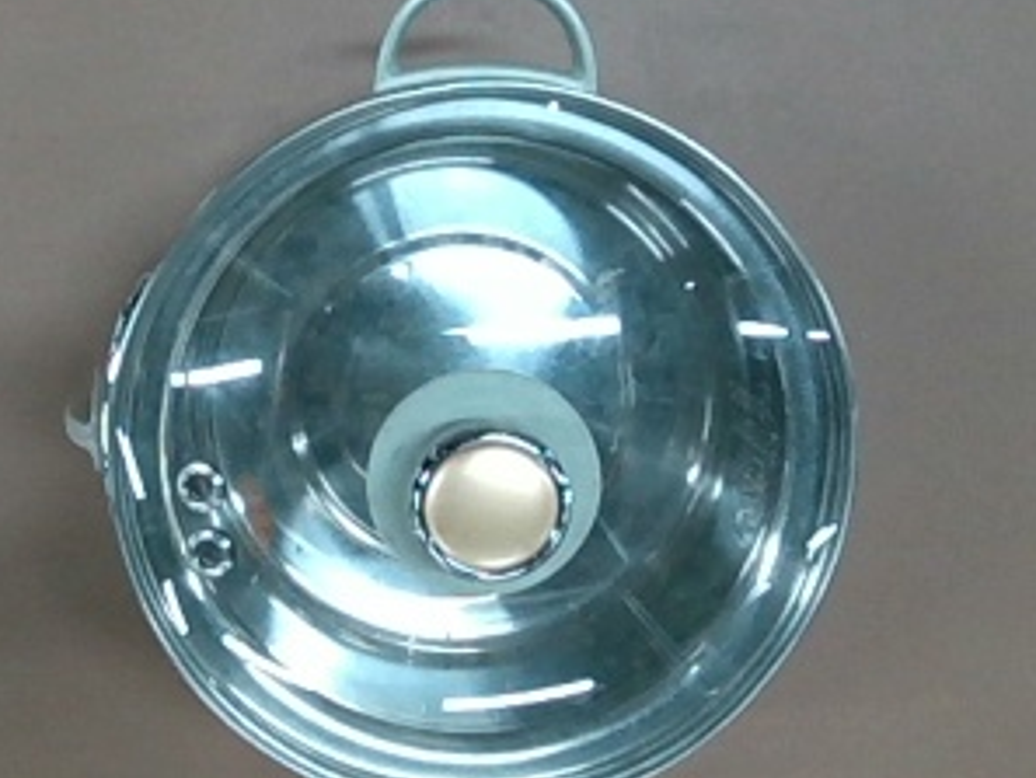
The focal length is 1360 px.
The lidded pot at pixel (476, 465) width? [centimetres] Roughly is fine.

24 cm

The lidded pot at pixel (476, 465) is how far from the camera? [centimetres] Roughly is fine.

38 cm

